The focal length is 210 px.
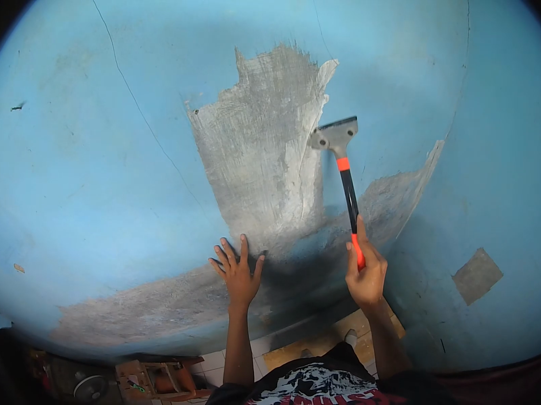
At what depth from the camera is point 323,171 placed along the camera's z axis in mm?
436

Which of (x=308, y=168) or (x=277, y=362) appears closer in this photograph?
(x=308, y=168)

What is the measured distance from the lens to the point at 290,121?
0.32m

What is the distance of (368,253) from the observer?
326 mm

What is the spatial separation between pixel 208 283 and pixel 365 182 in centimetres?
54.4

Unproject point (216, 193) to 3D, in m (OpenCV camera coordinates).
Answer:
(-0.098, -0.017, 0.369)

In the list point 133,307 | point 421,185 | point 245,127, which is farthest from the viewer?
point 421,185

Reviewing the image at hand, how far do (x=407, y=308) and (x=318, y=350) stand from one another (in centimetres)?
74.2

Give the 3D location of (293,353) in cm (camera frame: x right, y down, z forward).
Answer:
(16.0, 108.6, 120.5)

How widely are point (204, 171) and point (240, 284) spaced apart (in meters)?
0.29

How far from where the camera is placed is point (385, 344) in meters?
0.29

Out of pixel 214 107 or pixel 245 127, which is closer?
pixel 214 107

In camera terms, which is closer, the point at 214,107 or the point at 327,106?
the point at 214,107

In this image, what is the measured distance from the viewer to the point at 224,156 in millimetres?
322

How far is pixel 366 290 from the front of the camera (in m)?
0.31

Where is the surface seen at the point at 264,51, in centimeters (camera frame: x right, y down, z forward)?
(-1.0, -20.2, 22.4)

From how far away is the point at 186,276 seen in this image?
519 millimetres

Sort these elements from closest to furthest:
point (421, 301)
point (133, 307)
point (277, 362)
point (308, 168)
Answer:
point (308, 168) < point (133, 307) < point (421, 301) < point (277, 362)

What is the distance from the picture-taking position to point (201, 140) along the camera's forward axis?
0.939 feet

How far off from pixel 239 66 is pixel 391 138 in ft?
1.32

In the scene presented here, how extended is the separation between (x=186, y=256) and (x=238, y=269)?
0.435 ft

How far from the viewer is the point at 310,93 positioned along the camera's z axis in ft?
0.96

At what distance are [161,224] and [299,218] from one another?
328 millimetres
